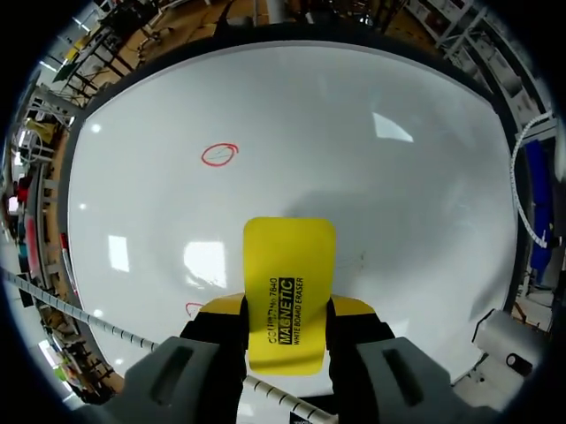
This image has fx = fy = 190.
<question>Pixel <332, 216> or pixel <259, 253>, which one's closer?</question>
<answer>pixel <259, 253></answer>
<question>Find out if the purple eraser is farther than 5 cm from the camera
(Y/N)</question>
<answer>can't see any purple eraser</answer>
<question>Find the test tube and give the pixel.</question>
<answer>not in the image</answer>
